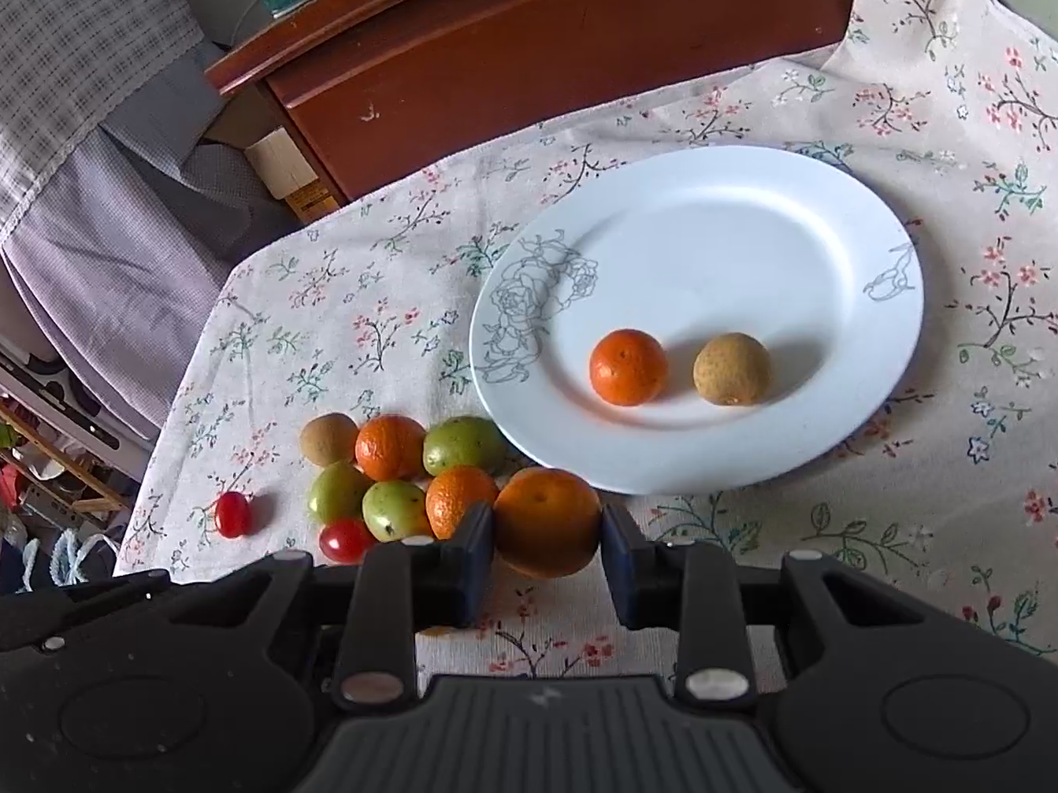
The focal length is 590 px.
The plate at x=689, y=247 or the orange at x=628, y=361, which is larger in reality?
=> the plate
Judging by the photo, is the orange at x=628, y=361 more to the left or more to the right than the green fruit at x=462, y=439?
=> right
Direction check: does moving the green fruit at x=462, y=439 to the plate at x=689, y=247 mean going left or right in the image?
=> right
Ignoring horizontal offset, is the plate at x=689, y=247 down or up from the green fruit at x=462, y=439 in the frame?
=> up
